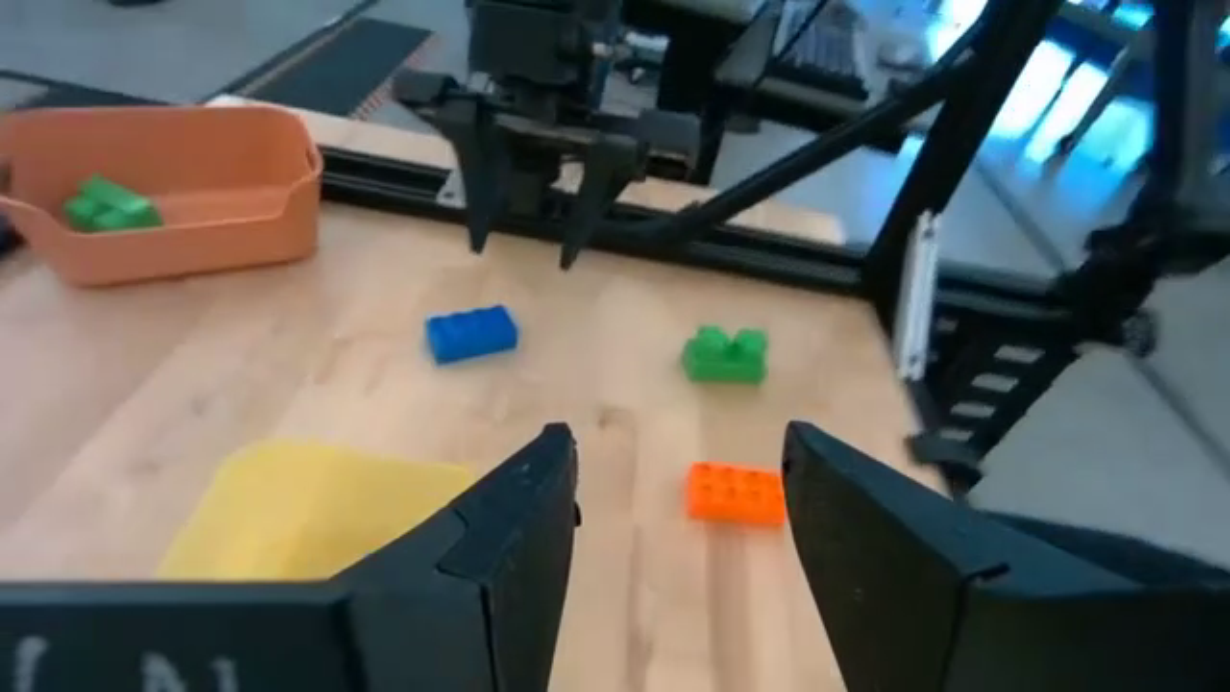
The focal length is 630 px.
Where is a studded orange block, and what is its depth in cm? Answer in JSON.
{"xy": [737, 493], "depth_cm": 39.3}
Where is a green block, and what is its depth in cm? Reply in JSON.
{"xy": [723, 358], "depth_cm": 49.0}
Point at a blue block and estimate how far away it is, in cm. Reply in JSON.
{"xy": [467, 335], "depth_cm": 46.4}
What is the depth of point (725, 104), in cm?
92.5
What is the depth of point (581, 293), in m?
0.555
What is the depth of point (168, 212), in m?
0.521
